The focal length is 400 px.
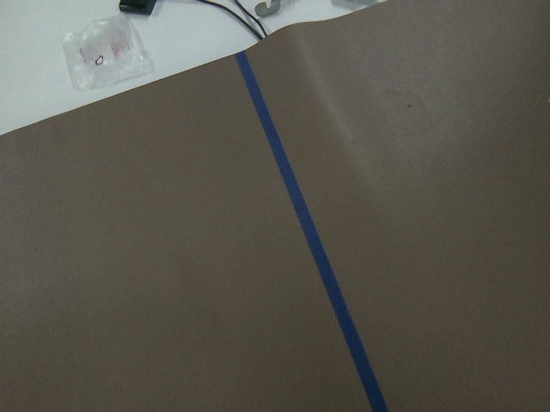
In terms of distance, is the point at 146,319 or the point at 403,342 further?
the point at 146,319

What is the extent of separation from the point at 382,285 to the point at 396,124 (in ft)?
0.46

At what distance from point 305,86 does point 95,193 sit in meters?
0.21

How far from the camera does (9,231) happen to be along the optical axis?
350 mm

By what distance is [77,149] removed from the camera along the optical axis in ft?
1.21

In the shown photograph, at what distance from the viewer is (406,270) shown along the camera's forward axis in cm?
30.2

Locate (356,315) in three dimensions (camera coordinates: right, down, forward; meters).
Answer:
(0.060, 0.080, 0.295)

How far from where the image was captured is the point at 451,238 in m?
0.31

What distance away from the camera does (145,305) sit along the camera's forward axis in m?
0.32

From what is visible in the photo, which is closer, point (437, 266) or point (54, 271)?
point (437, 266)

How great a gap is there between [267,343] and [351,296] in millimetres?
72

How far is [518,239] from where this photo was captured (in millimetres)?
300

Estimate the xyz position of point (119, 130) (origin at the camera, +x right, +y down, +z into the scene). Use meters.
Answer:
(-0.144, -0.072, 0.371)

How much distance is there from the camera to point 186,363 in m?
0.30

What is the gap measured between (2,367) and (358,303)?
0.931ft

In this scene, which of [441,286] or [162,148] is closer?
[441,286]

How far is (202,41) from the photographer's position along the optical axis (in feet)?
1.74

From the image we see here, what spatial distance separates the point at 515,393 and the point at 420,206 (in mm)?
144

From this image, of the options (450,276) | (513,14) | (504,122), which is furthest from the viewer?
(513,14)

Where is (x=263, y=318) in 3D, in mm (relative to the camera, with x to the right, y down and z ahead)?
(-9, 84, 302)

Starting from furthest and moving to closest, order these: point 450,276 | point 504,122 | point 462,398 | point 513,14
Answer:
point 513,14, point 504,122, point 450,276, point 462,398

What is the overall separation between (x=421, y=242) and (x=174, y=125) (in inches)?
9.32

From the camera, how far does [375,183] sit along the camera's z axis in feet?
1.07
